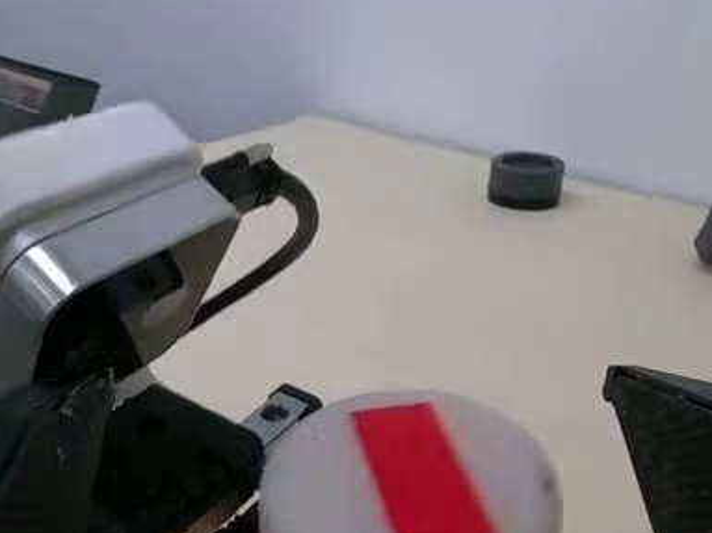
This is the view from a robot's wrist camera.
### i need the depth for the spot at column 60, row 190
10.6 cm

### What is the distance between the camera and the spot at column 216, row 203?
12.3 cm

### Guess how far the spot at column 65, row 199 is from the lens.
10.7 cm

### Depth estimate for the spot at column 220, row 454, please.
14.5 cm

